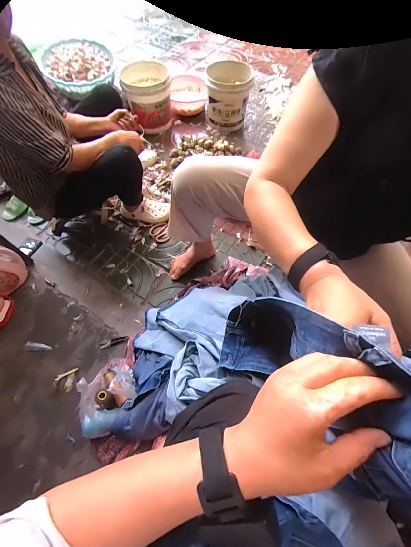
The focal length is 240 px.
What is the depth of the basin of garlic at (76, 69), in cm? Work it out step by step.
Edges: (39, 67), (114, 67)
Physical span ~ 37.7 cm
Span in pixels = 114 - 39 = 75 px
Depth = focal length * physical span / span in pixels = 240 * 37.7 / 75 = 120.6 cm
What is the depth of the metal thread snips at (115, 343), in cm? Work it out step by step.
Edges: (99, 347), (128, 336)
Physical span ~ 10.8 cm
Span in pixels = sqrt((128 - 99)**2 + (347 - 336)**2) = 31 px
Depth = focal length * physical span / span in pixels = 240 * 10.8 / 31 = 83.6 cm
